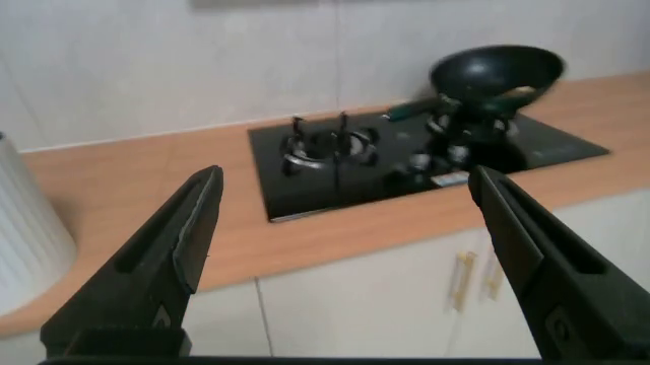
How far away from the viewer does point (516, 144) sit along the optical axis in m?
0.72

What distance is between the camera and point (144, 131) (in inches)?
34.61

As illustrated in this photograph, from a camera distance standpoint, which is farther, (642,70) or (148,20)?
(642,70)

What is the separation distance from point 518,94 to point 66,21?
0.98m

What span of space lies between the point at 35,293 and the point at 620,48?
1719 millimetres

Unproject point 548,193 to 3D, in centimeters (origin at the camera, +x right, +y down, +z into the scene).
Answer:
(38.4, 2.0, 56.0)

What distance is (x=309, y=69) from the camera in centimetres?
91.3

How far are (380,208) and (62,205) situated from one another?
1.832 ft

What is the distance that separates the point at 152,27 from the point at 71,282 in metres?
0.59

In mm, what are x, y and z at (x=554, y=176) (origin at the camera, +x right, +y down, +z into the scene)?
(422, -9, 600)

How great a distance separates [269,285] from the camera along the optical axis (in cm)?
49.2

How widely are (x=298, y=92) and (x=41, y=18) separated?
23.21 inches

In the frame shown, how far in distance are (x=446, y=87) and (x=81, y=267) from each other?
832 millimetres

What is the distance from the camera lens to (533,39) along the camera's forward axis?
3.432ft

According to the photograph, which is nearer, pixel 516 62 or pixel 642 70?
pixel 516 62

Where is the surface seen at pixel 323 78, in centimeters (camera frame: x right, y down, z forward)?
(0.0, -29.3, 93.8)

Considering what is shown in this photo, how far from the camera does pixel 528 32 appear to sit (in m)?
1.03

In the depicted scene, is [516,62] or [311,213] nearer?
[311,213]

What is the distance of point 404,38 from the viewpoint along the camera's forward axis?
0.94m

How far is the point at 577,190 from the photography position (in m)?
0.56

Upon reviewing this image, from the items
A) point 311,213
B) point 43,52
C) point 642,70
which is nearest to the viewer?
point 311,213

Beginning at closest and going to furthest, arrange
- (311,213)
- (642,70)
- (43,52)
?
(311,213), (43,52), (642,70)

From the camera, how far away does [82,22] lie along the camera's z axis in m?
0.72
